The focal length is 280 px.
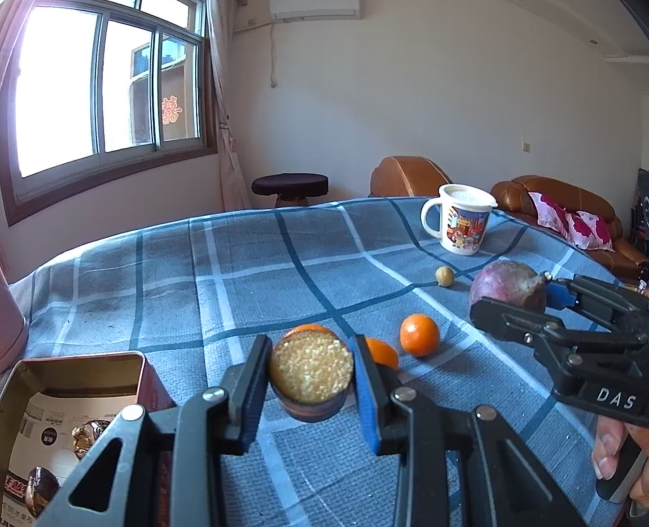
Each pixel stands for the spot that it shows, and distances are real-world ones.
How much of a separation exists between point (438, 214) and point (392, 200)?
8.7 centimetres

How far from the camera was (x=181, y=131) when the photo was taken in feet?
5.88

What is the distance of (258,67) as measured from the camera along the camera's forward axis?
2.00m

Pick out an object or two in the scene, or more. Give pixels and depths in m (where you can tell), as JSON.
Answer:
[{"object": "stool", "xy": [291, 186], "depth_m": 1.962}, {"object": "brown sofa", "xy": [576, 198]}, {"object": "open tin box", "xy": [55, 415]}]

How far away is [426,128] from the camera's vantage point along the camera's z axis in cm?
214.7

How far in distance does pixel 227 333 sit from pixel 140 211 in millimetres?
1450

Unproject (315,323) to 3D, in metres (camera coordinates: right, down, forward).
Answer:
(-0.009, 0.058, 0.263)

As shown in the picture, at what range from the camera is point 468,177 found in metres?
2.29

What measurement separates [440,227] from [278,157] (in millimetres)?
2229

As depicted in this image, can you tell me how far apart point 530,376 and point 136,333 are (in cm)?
38.0

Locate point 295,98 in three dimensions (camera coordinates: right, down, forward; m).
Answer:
(-0.239, -1.478, 2.133)

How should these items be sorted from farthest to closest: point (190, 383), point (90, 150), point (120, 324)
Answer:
point (90, 150) → point (120, 324) → point (190, 383)

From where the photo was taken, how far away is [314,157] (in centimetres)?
236.5

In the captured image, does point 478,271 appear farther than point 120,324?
Yes

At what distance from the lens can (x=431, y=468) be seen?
0.05 m

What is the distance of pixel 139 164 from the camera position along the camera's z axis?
1.21 metres

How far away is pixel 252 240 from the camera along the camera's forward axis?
1.197 feet

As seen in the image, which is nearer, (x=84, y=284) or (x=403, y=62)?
(x=84, y=284)
